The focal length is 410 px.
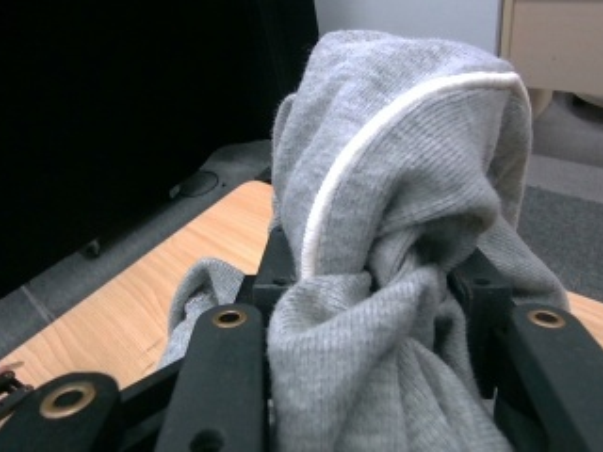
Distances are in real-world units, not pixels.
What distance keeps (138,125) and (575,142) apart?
5.463ft

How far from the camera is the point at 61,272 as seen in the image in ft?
5.453

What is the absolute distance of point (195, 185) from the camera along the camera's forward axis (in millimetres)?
1911

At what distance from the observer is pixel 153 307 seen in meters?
0.503

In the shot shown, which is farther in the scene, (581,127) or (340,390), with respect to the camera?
(581,127)

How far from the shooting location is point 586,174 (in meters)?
1.361

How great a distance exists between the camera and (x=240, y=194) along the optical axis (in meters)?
0.651

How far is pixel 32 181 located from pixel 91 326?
1.115m

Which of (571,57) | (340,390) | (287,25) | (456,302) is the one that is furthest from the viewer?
(287,25)

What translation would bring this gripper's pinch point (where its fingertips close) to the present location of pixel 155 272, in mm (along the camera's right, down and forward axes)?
(-208, 55, 443)

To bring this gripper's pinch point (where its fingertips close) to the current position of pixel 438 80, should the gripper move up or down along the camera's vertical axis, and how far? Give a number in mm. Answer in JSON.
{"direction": "up", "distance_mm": 34}

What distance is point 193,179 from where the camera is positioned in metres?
1.949

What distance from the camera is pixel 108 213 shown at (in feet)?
5.296

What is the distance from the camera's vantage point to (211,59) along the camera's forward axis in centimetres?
164.0

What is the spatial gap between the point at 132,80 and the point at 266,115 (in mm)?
563

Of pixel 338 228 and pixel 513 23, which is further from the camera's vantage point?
pixel 513 23

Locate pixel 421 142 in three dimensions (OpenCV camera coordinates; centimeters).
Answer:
(2.2, -1.5, 7.4)

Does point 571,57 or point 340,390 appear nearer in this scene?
point 340,390

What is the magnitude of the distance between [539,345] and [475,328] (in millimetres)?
16

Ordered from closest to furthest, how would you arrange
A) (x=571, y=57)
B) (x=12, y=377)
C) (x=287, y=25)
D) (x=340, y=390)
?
(x=340, y=390), (x=12, y=377), (x=571, y=57), (x=287, y=25)

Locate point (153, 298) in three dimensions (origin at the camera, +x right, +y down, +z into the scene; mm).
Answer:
(-180, 89, 515)

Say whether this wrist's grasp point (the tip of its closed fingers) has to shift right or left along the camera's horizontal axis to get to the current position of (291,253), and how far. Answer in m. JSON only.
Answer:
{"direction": "left", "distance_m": 0.019}

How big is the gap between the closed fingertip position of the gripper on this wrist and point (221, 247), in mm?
466

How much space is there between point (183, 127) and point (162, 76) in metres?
0.215

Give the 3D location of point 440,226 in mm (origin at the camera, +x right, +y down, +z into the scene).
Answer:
(28, 0, 80)

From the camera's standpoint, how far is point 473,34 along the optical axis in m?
1.274

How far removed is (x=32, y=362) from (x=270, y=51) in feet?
3.994
